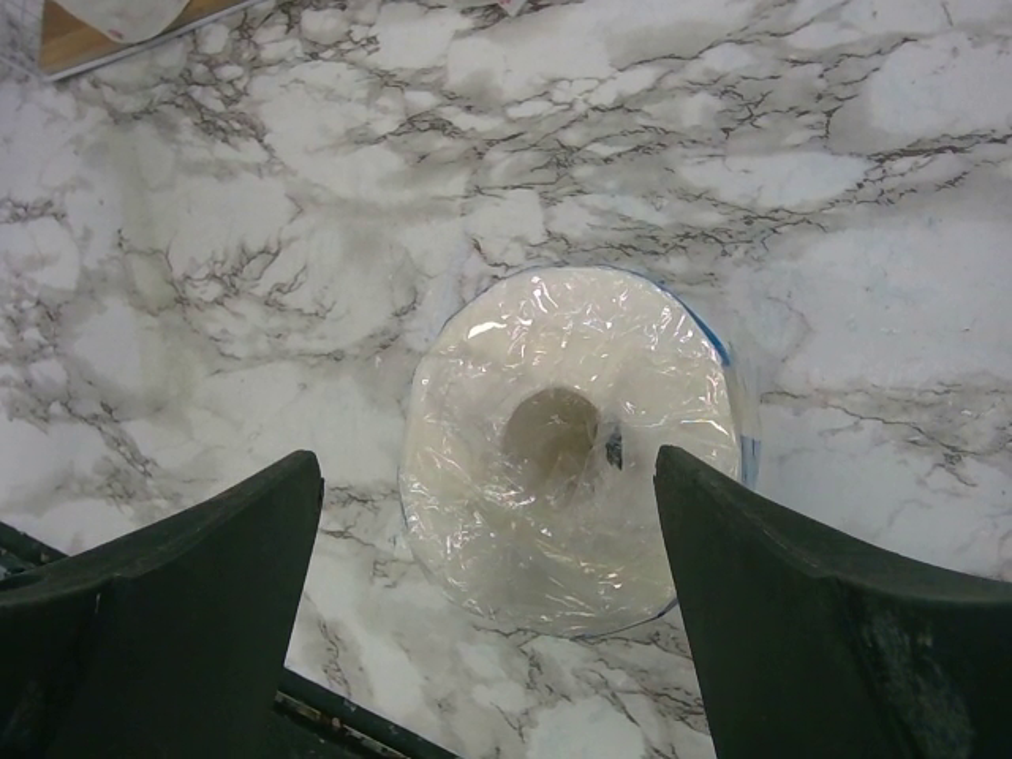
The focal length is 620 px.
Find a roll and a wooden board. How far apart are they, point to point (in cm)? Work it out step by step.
Roll: at (554, 388), depth ≈ 18.5 cm
Wooden board: at (71, 43), depth ≈ 44.8 cm
Difference in the image plane ≈ 41.6 cm
Depth difference = 44.8 − 18.5 = 26.3 cm
Straight-line distance = √(difference in the image plane² + depth difference²) = √(41.6² + 26.3²) = 49.2 cm
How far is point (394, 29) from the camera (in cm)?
35.7
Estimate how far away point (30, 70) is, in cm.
48.9
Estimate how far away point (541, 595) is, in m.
0.178
